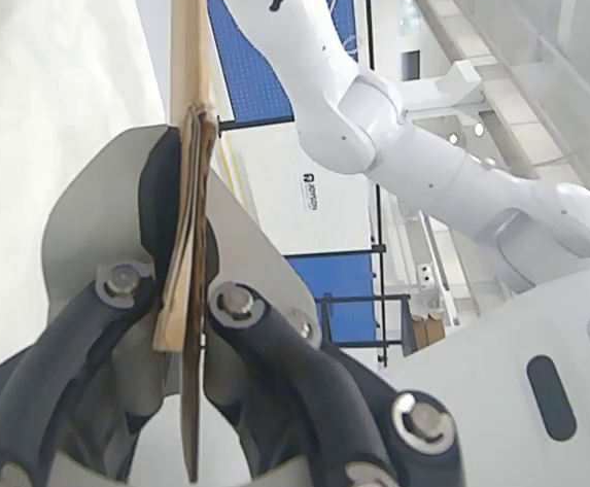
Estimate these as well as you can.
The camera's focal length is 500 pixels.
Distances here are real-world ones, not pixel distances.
Kindly provide the distance between point <361, 192> and point <464, 98>.
=> About 2.94 m.
Estimate depth: point <464, 98>.
=> About 6.04 m.
distance camera point <328, 187>
=> About 3.84 m.
Estimate the camera's range to point <361, 192>.
=> About 3.85 m.
Are the camera and point <251, 120> separated by more than 8 m? Answer yes or no.
=> No.
Where along the depth axis is point <43, 30>, counting from the camera?
=> About 0.40 m.
What's the z-distance of point <459, 119> from the camera?
=> About 6.37 m.
what depth is point <229, 163> at
=> About 3.76 m.
